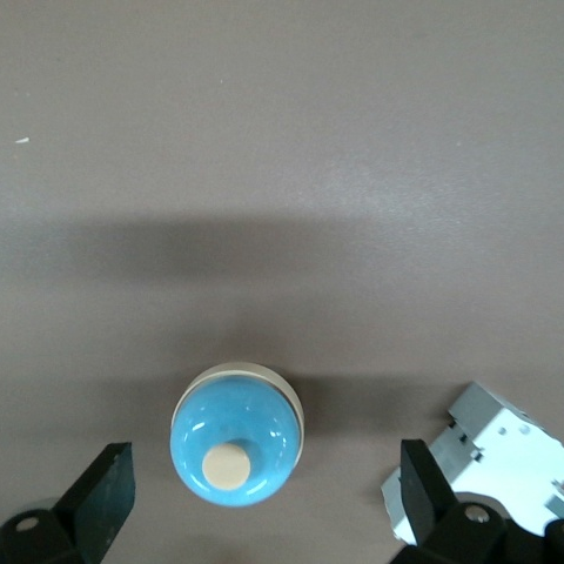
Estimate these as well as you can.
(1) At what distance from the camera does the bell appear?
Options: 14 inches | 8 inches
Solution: 8 inches
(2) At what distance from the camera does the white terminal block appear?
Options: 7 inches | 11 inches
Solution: 7 inches
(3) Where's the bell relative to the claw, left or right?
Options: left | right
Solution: left
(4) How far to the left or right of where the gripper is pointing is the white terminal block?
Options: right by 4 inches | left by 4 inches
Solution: right by 4 inches
